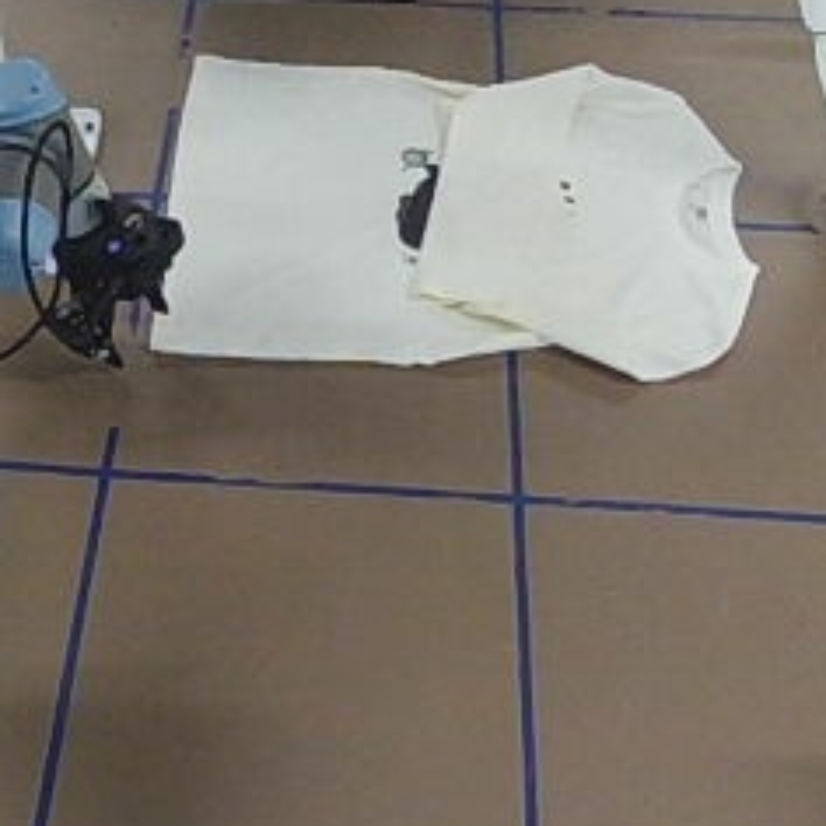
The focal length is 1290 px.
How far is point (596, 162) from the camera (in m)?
1.513
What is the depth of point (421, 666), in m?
1.135
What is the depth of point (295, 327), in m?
1.370
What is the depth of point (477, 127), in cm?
153.9
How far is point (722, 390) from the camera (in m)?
1.320
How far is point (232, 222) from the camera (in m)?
1.458
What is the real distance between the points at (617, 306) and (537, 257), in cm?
10.5
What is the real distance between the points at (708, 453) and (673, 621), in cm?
20.6
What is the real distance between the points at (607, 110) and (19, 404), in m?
0.809
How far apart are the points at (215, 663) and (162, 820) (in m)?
0.150
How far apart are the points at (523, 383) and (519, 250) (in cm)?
19.7
